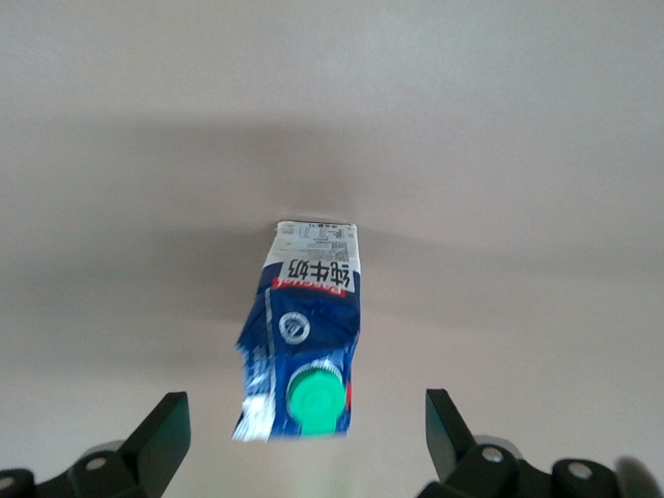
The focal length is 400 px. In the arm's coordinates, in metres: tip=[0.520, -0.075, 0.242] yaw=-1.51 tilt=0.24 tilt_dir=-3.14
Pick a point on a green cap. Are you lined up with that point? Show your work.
Green cap: pixel (316, 391)
Going straight down, the gripper lands at: (316, 297)
Gap right in the picture: about 0.001 m
Gap up in the picture: about -0.032 m
Picture right, in the arm's axes = (cos(yaw), sin(yaw)) = (cos(-1.51), sin(-1.51)) = (0.061, -0.998)
Picture up, in the arm's axes = (-sin(yaw), cos(yaw)) = (0.998, 0.061)
Move = gap right * picture right + gap up * picture up = 0.001 * (0.061, -0.998) + (-0.032) * (0.998, 0.061) = (-0.032, -0.003) m
Target = tip + move = (0.520, -0.075) + (-0.032, -0.003) = (0.488, -0.078) m
Length of the move = sqrt((-0.032)^2 + (-0.003)^2) = 0.032 m
Lined up (within 0.02 m)? 0.032 >= 0.02, so no
